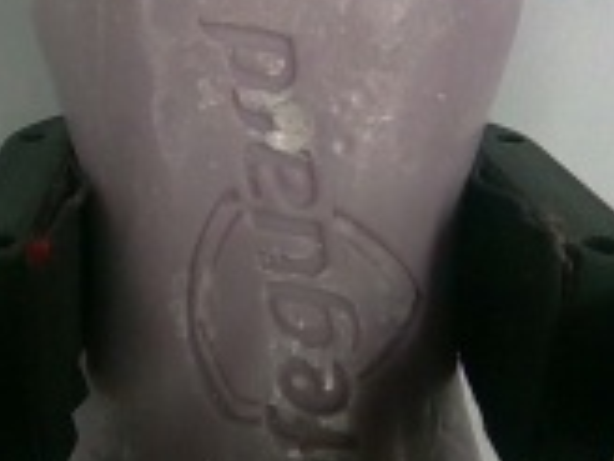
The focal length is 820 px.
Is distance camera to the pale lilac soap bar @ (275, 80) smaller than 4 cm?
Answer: no
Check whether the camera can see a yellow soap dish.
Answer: no
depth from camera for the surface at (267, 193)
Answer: roughly 7.8 cm
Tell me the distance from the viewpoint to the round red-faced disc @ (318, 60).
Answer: I don't see the round red-faced disc anywhere in the frame.
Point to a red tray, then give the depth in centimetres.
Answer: I can't see the red tray here.
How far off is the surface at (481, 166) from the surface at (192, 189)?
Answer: roughly 3.3 cm
